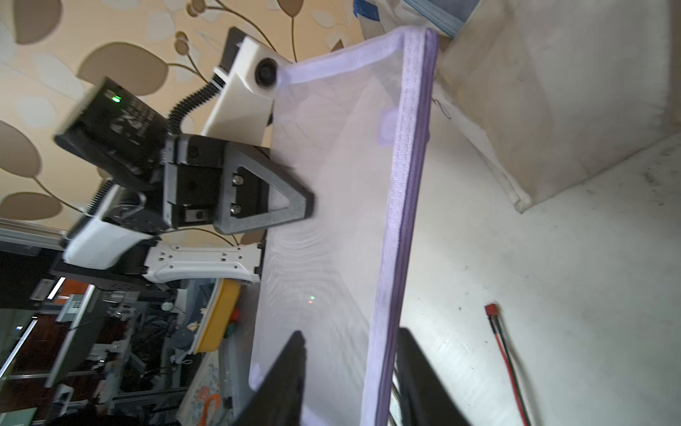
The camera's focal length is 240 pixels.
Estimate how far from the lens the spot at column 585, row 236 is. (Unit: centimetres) 25.7 centimetres
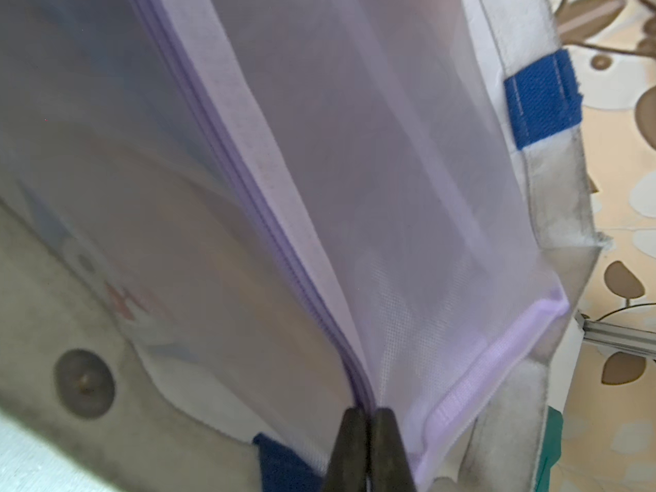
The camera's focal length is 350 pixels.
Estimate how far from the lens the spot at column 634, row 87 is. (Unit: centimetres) 28.1 centimetres
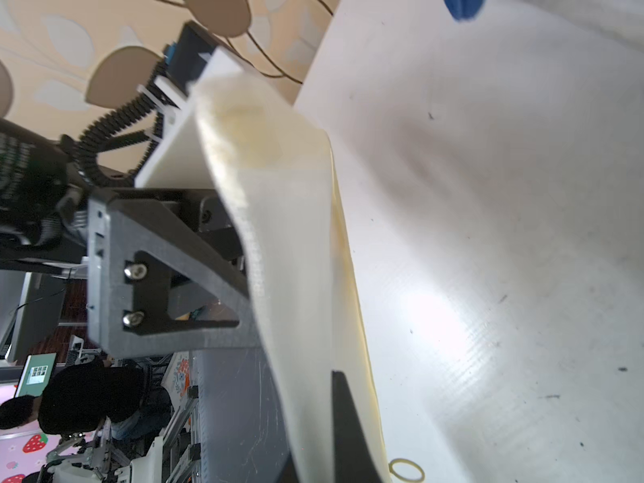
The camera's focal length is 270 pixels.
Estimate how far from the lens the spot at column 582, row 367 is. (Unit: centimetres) 16.2 centimetres
